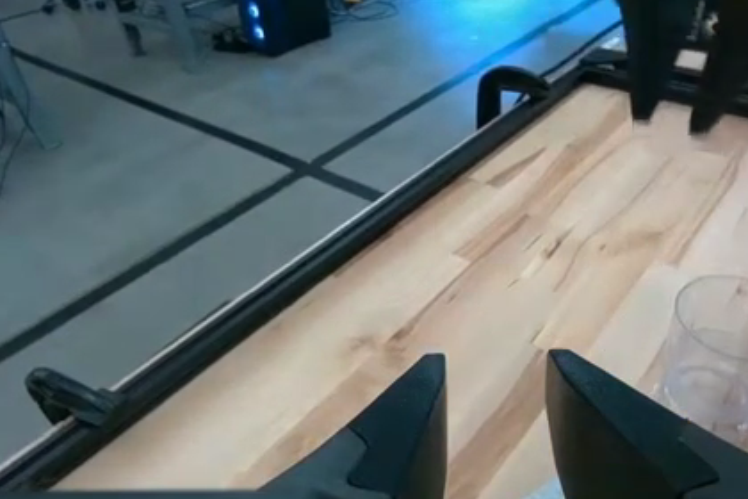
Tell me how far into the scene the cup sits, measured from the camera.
~433 mm

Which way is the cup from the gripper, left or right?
Right

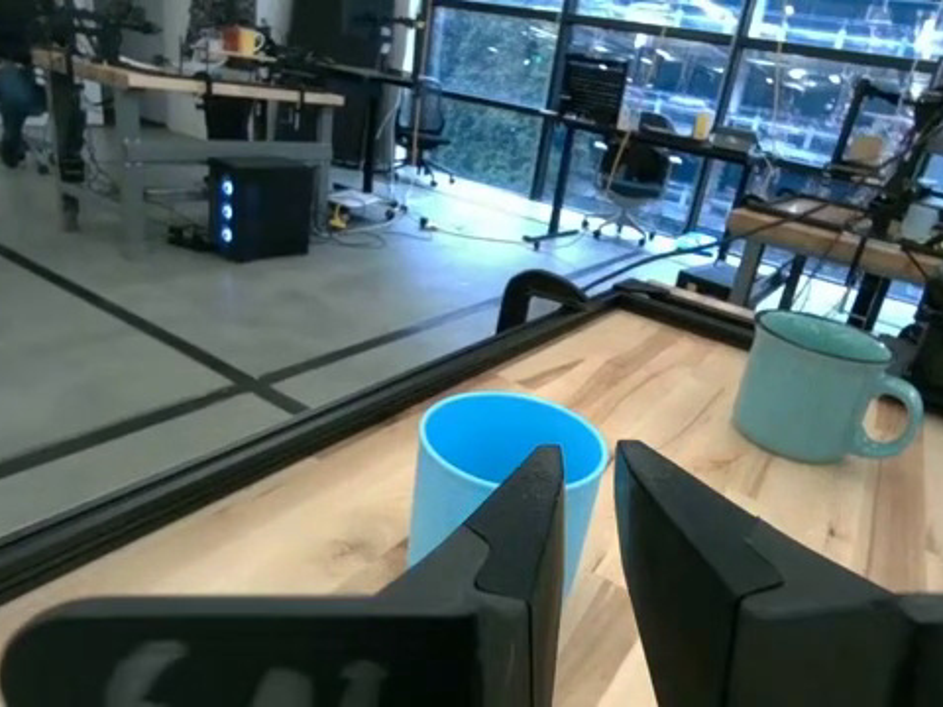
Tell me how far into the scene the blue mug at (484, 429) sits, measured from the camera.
~327 mm

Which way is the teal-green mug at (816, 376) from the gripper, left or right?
Right

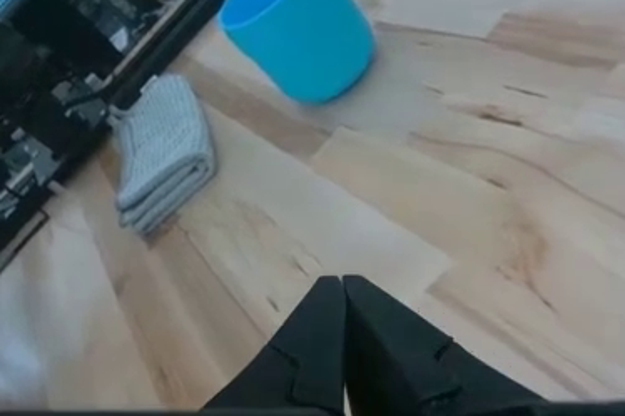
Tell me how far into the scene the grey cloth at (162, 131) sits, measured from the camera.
~520 mm

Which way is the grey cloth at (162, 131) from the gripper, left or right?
Left

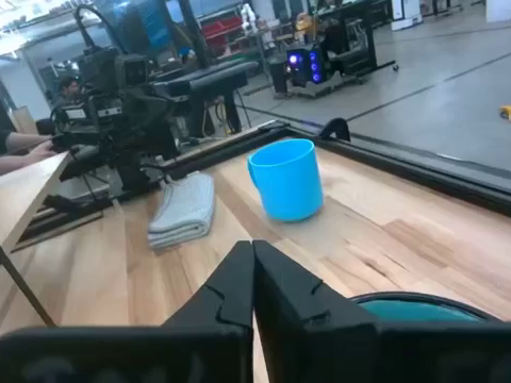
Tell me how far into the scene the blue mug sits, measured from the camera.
~419 mm

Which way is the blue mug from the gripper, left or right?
Right

